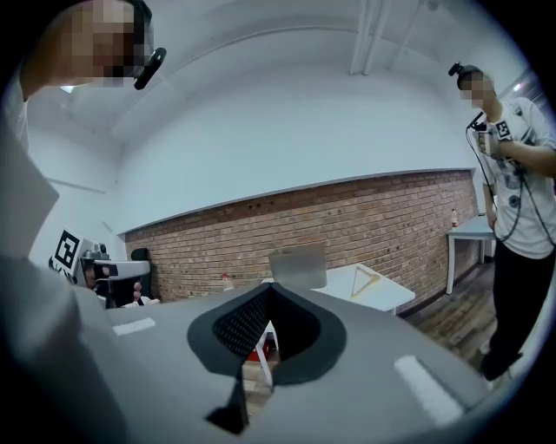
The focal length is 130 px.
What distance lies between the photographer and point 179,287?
1.171 meters

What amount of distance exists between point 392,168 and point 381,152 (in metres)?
0.161

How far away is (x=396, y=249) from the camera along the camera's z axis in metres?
0.893

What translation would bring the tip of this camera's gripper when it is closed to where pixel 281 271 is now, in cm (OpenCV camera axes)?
(4.8, 26.6, 66.2)

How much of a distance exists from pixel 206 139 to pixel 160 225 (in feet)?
3.701

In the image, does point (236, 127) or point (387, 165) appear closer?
point (387, 165)

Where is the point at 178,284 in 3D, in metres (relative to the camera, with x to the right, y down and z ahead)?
(-1.068, 0.714, 1.176)

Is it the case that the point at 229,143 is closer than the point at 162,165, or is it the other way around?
the point at 229,143

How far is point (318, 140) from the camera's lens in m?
0.929

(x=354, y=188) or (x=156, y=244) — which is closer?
(x=354, y=188)

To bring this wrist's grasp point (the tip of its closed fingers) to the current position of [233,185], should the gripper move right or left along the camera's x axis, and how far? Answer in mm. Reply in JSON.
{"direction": "left", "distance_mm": 328}

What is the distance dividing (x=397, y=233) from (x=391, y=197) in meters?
0.326

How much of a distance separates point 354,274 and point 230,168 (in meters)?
1.225

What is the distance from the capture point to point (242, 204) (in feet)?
3.696

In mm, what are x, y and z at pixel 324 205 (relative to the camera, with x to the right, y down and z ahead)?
(398, -118, 1022)

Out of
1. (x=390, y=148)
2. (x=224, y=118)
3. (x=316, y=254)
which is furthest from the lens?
(x=224, y=118)

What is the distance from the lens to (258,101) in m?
1.047

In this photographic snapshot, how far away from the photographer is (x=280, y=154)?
38.04 inches

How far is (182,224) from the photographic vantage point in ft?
3.993

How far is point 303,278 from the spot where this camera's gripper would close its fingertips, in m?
0.708

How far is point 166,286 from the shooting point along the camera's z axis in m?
1.203

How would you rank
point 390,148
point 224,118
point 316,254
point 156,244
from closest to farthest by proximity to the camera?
point 316,254 < point 390,148 < point 224,118 < point 156,244

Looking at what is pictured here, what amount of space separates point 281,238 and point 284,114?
1.098 m

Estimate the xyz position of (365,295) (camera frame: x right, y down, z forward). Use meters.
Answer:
(0.427, 0.360, 0.502)

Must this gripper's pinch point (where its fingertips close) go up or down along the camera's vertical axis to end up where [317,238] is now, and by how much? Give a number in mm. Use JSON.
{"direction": "down", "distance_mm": 100}

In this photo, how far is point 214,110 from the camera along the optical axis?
1.120 meters

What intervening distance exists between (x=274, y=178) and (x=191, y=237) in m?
0.997
